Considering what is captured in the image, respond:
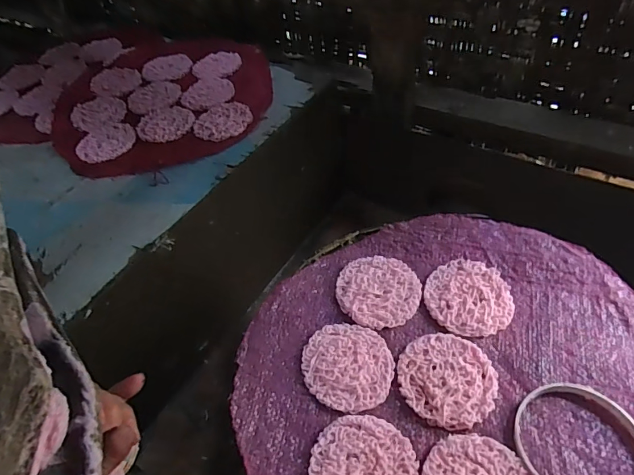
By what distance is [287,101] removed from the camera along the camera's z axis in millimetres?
610

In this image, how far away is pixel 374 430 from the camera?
0.348 meters

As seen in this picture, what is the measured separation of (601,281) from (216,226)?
0.413m

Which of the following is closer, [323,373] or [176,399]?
[323,373]

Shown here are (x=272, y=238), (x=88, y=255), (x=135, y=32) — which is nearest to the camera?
(x=88, y=255)

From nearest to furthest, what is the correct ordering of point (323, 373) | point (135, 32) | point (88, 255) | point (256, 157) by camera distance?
1. point (323, 373)
2. point (88, 255)
3. point (256, 157)
4. point (135, 32)

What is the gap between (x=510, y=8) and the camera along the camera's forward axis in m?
0.642

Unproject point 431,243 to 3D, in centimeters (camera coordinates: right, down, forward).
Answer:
(12.2, 0.6, 46.4)

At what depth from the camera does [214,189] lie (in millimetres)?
517

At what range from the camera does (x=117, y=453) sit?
216mm

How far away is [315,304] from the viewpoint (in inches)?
16.99

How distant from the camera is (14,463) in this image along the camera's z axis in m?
0.160

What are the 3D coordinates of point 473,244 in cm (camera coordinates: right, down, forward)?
(16.3, 0.7, 45.5)

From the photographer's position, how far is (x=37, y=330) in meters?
0.231

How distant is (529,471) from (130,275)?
399mm

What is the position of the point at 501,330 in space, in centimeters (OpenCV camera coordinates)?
(16.6, 8.4, 39.6)

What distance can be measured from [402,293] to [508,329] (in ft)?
0.324

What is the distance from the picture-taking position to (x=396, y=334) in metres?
0.406

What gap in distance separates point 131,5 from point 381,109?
836 mm

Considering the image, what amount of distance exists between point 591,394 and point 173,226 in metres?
0.423

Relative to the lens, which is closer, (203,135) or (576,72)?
(203,135)

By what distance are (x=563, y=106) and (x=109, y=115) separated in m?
0.696
